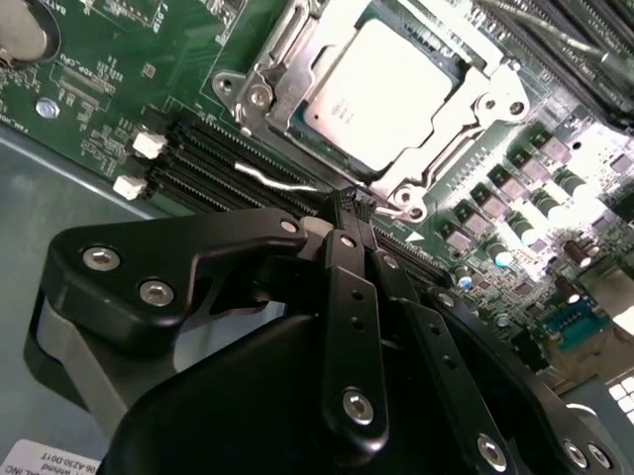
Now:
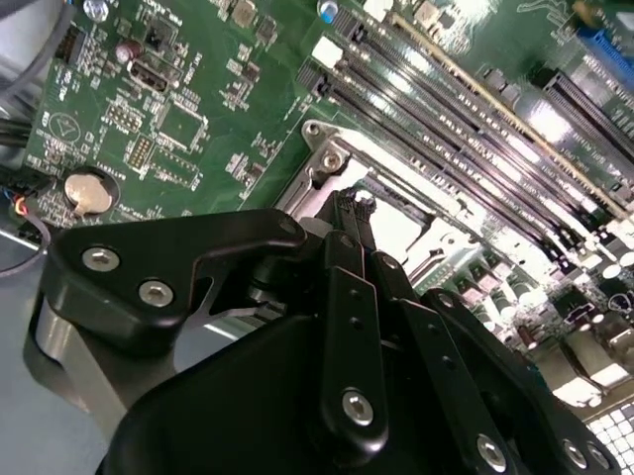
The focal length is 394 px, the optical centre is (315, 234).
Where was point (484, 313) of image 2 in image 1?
[524, 221]
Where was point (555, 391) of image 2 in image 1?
[616, 317]
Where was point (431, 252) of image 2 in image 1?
[463, 126]
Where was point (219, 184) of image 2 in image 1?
[189, 21]
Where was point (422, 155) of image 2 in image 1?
out of view
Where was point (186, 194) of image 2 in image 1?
[147, 37]
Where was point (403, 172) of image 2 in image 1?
[430, 4]
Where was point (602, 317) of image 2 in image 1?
out of view
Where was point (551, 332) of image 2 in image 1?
[606, 250]
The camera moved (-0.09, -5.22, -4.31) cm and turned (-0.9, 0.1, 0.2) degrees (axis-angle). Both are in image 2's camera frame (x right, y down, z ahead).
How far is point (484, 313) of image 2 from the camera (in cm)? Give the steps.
Same point in image 1: (524, 221)
Lens distortion: small
Without the rotation = (524, 221) rotated by (0.9, -0.1, -0.2) degrees = (523, 214)
Disparity in y = 214 − 313 = -99 px
Pixels from centre = 214 − 234 = -20 px
Depth = (focal length × move down − pixels from centre × move ahead) / disparity = (394 × (-5.22) − (-20) × (-4.31)) / (-99) = (-2056.68 − 86.2) / (-99) = -2142.88 / (-99) = 21.6 cm
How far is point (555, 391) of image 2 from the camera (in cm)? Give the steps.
Same point in image 1: (616, 317)
Lens distortion: small
Without the rotation = (616, 317) rotated by (0.9, -0.1, -0.2) degrees = (614, 309)
Disparity in y = 309 − 391 = -82 px
Pixels from centre = 309 − 234 = 75 px
Depth = (focal length × move down − pixels from centre × move ahead) / disparity = (394 × (-5.22) − 75 × (-4.31)) / (-82) = (-2056.68 − (-323.25)) / (-82) = -1733.43 / (-82) = 21.1 cm
